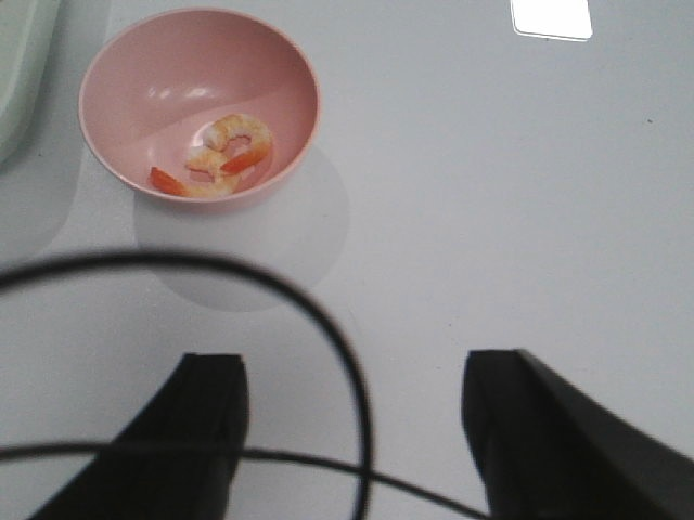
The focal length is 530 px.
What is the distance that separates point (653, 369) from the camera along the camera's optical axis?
13.13 inches

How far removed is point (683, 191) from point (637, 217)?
47mm

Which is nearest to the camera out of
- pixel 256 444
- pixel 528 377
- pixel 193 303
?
pixel 528 377

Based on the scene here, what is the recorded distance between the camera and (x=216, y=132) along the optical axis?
0.35 meters

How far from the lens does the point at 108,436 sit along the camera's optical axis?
0.29 metres

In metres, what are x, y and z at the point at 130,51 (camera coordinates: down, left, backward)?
(-0.118, 0.128, -0.323)

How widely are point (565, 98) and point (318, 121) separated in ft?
0.72

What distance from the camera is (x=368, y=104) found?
392mm

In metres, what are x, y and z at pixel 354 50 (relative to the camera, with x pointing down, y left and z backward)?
(-0.151, -0.008, -0.411)

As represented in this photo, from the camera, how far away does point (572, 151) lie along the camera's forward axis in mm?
395

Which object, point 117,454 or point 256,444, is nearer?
point 117,454

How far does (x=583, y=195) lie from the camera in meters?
0.38

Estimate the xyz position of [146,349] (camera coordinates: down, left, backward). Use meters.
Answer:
(0.058, 0.113, -0.308)

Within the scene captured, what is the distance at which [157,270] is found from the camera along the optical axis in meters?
0.33

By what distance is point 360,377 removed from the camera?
1.028 ft

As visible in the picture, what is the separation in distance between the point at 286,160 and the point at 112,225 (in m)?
0.12

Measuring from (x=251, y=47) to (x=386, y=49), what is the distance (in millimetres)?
119

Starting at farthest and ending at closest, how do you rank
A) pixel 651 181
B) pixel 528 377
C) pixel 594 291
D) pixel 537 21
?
pixel 537 21 → pixel 651 181 → pixel 594 291 → pixel 528 377

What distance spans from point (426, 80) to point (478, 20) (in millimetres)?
81

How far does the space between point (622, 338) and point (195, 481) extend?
1.071ft

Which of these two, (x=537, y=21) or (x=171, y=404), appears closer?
(x=171, y=404)

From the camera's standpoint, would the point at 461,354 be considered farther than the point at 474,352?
Yes

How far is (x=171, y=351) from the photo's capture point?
0.31m
